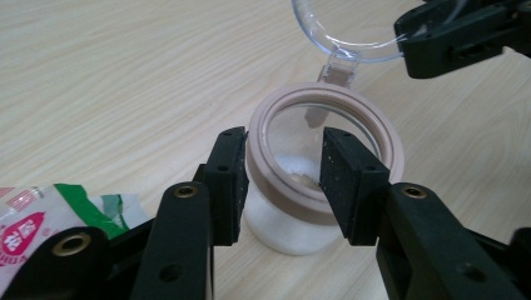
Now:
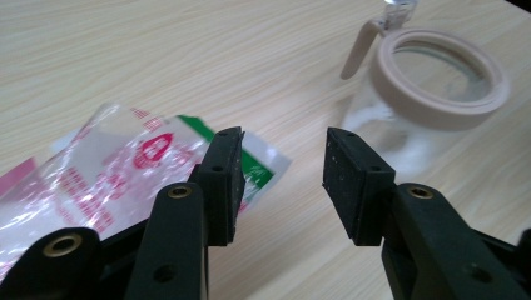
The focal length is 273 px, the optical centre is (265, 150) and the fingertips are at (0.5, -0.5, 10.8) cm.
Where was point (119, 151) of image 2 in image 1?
out of view
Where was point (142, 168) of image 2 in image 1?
[1, 265]
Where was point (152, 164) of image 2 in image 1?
[14, 259]
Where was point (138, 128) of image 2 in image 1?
[1, 208]
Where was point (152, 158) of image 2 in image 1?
[14, 250]
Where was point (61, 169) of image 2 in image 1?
out of view
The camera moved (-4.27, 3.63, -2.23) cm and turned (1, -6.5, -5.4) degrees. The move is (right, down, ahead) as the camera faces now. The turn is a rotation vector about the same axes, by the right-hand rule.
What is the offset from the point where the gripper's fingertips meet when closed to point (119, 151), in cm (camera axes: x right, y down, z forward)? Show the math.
In image 1: out of view, so can't triangulate
Depth by eye ≈ 17.4 cm
Right of the camera = (x − centre x) × depth / focal length = (119 − 265) × 17.4 / 273 = -9.3 cm
Down from the camera = (y − centre y) × depth / focal length = (151 − 150) × 17.4 / 273 = 0.1 cm
From the fingertips = (right, down, depth) − fingertips = (-9.3, 0.1, 17.4) − (0.5, -0.5, 10.8) = (-9.8, 0.6, 6.6) cm
Is that point where the fingertips would close? no
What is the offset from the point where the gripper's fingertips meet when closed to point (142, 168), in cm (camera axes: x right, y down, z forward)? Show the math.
In image 1: (1, 265)
Lens distortion: small
Corrected for the turn = (1, 265) rotated by (-1, 6.5, 5.4) degrees = (45, 238)
Shift in x = 45 − 142 = -97 px
Pixels from centre = 45 − 265 = -220 px
Depth = (focal length × move right − pixels from centre × move ahead) / shift = (273 × (-4.27) − (-220) × (-2.23)) / (-97) = (-1165.71 − 490.6) / (-97) = -1656.31 / (-97) = 17.1 cm
Right of the camera = (x − centre x) × depth / focal length = (142 − 265) × 17.1 / 273 = -7.7 cm
Down from the camera = (y − centre y) × depth / focal length = (168 − 150) × 17.1 / 273 = 1.1 cm
From the fingertips = (right, down, depth) − fingertips = (-7.7, 1.1, 17.1) − (0.5, -0.5, 10.8) = (-8.2, 1.6, 6.3) cm
Is that point where the fingertips would close? no
